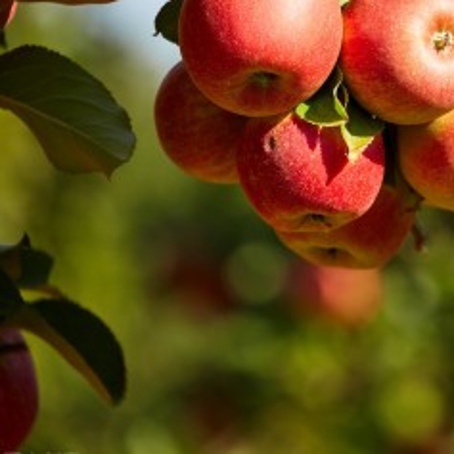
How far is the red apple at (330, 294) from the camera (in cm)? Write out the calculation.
Edges: (289, 292), (381, 299)
Physical span ≈ 13.0 cm
Apparent span = √((381 - 289)² + (299 - 292)²) = 92 px
Focal length ≈ 2820 px
Depth = focal length · physical span / apparent span = 2820 · 13.0 / 92 = 398.5 cm
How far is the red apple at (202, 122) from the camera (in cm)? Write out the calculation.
Edges: (154, 101), (238, 175)
Physical span ≈ 5.4 cm
Apparent span = √((238 - 154)² + (175 - 101)²) = 112 px
Depth = focal length · physical span / apparent span = 2820 · 5.4 / 112 = 136.0 cm
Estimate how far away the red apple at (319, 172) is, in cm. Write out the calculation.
Edges: (238, 171), (384, 171)
Physical span ≈ 6.9 cm
Apparent span = 384 - 238 = 146 px
Depth = focal length · physical span / apparent span = 2820 · 6.9 / 146 = 133.3 cm
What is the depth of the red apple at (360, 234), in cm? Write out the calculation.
Edges: (290, 249), (409, 198)
Physical span ≈ 6.4 cm
Apparent span = √((409 - 290)² + (249 - 198)²) = 129 px
Depth = focal length · physical span / apparent span = 2820 · 6.4 / 129 = 139.9 cm
